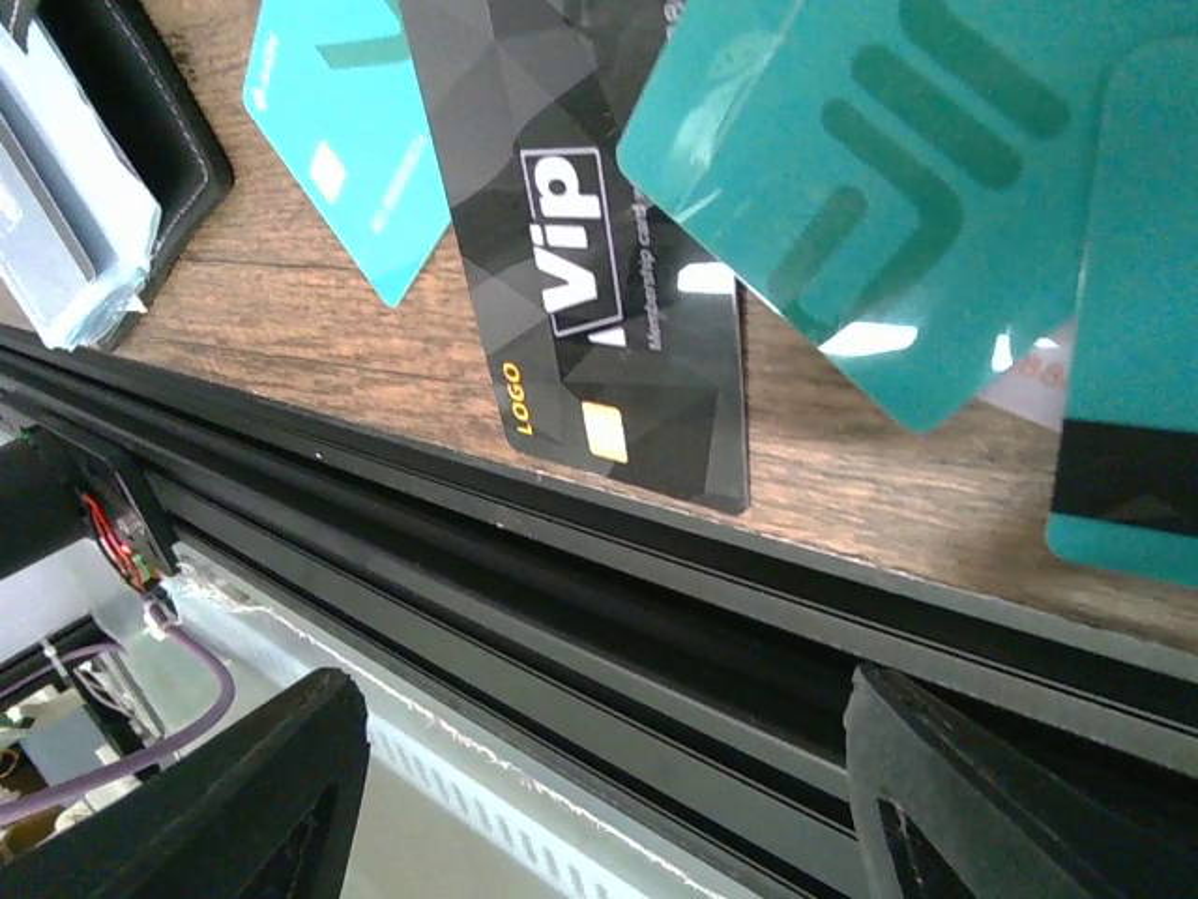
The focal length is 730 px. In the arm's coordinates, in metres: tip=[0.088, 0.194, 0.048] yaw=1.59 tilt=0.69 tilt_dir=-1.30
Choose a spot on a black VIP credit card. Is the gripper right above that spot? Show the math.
Black VIP credit card: at (609, 317)
Spot straight below the gripper: (758, 549)
Error right in the picture ~ -0.029 m
Error up in the picture ~ 0.034 m
Picture right, in the arm's axes = (cos(yaw), sin(yaw)) = (cos(1.59), sin(1.59)) = (-0.019, 1.000)
Picture up, in the arm's axes = (-sin(yaw), cos(yaw)) = (-1.000, -0.019)
Move = error right * picture right + error up * picture up = -0.029 * (-0.019, 1.000) + 0.034 * (-1.000, -0.019) = (-0.033, -0.030) m
Target = tip + move = (0.088, 0.194) + (-0.033, -0.030) = (0.055, 0.164) m
Distance to move = sqrt((-0.033)**2 + (-0.030)**2) = 0.045 m
Lined up (within 0.02 m)? 0.045 >= 0.02, so no
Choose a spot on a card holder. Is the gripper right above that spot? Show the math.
Card holder: at (109, 45)
Spot straight below the gripper: (758, 549)
Error right in the picture ~ -0.161 m
Error up in the picture ~ 0.067 m
Picture right, in the arm's axes = (cos(yaw), sin(yaw)) = (cos(1.59), sin(1.59)) = (-0.019, 1.000)
Picture up, in the arm's axes = (-sin(yaw), cos(yaw)) = (-1.000, -0.019)
Move = error right * picture right + error up * picture up = -0.161 * (-0.019, 1.000) + 0.067 * (-1.000, -0.019) = (-0.064, -0.162) m
Target = tip + move = (0.088, 0.194) + (-0.064, -0.162) = (0.024, 0.032) m
Distance to move = sqrt((-0.064)**2 + (-0.162)**2) = 0.174 m
Lined up (within 0.02 m)? 0.174 >= 0.02, so no
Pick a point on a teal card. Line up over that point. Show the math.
Teal card: at (880, 158)
Spot straight below the gripper: (758, 549)
Error right in the picture ~ 0.009 m
Error up in the picture ~ 0.064 m
Picture right, in the arm's axes = (cos(yaw), sin(yaw)) = (cos(1.59), sin(1.59)) = (-0.019, 1.000)
Picture up, in the arm's axes = (-sin(yaw), cos(yaw)) = (-1.000, -0.019)
Move = error right * picture right + error up * picture up = 0.009 * (-0.019, 1.000) + 0.064 * (-1.000, -0.019) = (-0.064, 0.008) m
Target = tip + move = (0.088, 0.194) + (-0.064, 0.008) = (0.024, 0.202) m
Distance to move = sqrt((-0.064)**2 + 0.008**2) = 0.064 m
Lined up already (within 0.02 m)? 0.064 >= 0.02, so no
